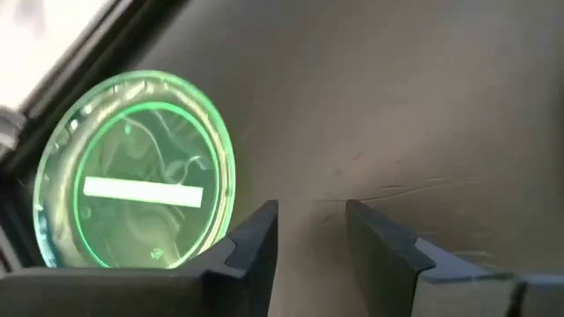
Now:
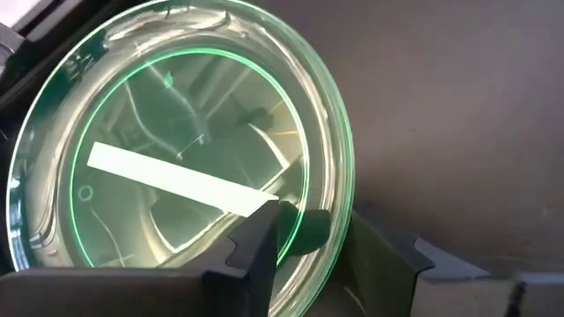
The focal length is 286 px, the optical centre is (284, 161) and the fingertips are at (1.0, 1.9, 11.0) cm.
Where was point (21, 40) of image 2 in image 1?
[25, 118]
